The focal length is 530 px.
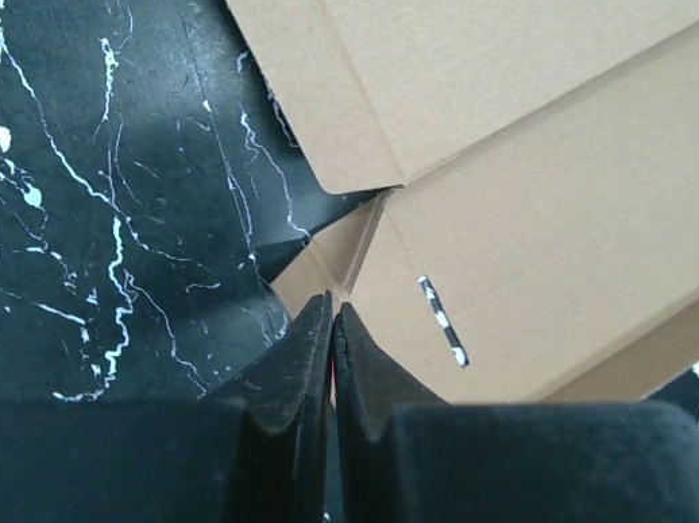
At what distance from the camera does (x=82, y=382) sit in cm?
20.4

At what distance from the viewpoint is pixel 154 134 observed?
0.611 feet

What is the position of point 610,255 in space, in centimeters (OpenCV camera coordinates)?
(12.1, -0.3, 24.5)

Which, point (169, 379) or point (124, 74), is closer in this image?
point (124, 74)

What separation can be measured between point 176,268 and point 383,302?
0.085 meters

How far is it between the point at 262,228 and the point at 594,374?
0.574ft

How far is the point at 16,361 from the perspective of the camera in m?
0.196

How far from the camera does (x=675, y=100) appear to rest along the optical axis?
233 millimetres

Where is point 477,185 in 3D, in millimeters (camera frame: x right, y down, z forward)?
(53, -32, 221)

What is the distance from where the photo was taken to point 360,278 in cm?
22.0

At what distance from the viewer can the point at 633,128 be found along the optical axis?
0.231m

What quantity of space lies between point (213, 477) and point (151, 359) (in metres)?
0.189

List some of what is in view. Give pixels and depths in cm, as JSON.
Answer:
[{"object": "box", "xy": [564, 177], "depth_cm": 22.9}]

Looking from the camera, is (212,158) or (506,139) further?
(506,139)

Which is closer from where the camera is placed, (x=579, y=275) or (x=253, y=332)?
(x=253, y=332)

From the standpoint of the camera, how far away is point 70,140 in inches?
7.09

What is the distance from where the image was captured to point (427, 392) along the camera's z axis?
0.276 ft

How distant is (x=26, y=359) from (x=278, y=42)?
14.9 centimetres
